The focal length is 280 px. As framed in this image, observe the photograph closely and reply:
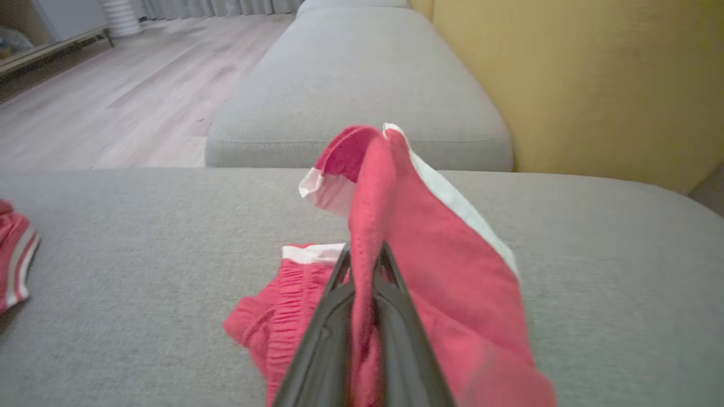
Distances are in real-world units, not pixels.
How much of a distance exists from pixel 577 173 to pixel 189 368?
0.555 meters

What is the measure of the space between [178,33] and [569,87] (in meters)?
3.141

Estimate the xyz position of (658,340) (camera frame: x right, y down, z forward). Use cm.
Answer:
(20.9, 8.1, 18.8)

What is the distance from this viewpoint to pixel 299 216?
0.875 feet

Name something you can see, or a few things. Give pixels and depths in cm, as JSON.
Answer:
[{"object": "cushion", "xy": [173, 302], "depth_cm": 20.3}]

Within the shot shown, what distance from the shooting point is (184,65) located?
69.71 inches

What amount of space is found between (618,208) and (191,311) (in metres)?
0.417

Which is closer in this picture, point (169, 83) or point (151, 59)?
point (169, 83)

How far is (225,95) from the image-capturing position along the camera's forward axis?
4.677ft

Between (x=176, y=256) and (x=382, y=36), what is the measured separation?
81.2 cm

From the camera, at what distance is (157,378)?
168mm

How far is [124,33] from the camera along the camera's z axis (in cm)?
232.9

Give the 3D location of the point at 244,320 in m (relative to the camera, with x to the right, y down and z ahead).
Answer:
(-0.065, 0.051, 0.153)

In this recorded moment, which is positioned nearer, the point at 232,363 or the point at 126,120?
the point at 232,363

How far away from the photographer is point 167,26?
2595 mm

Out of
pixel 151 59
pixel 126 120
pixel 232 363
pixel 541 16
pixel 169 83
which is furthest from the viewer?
pixel 151 59

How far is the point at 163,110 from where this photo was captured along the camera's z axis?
51.96 inches

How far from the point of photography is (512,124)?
0.526m
